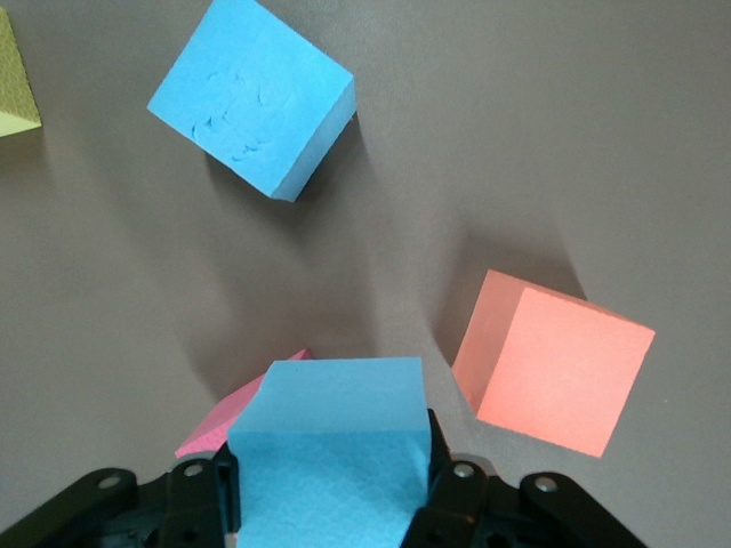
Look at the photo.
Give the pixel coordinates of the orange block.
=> (554, 360)
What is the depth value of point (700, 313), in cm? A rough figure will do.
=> 25 centimetres
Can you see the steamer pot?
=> no
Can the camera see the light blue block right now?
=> yes
